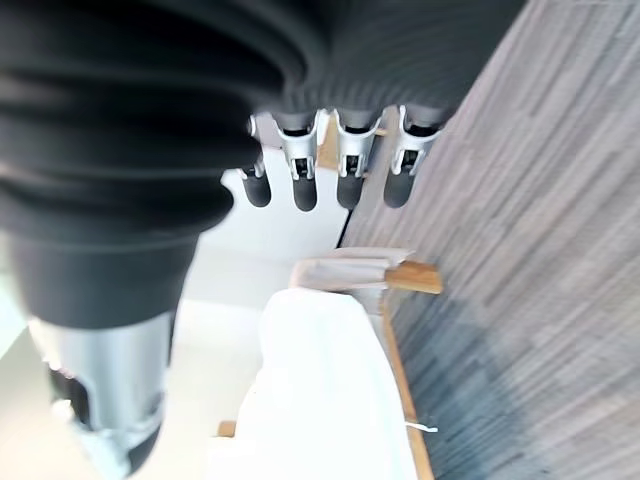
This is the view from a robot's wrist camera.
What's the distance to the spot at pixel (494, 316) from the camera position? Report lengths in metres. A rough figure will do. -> ~0.87 metres
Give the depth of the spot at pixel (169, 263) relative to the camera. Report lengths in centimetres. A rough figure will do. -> ~7 centimetres
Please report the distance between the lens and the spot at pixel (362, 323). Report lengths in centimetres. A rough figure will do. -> ~80 centimetres
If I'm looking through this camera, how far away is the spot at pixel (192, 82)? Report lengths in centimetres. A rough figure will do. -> ~5 centimetres
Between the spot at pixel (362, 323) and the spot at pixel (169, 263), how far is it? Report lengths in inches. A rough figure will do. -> ~31 inches
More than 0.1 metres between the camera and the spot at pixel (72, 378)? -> No
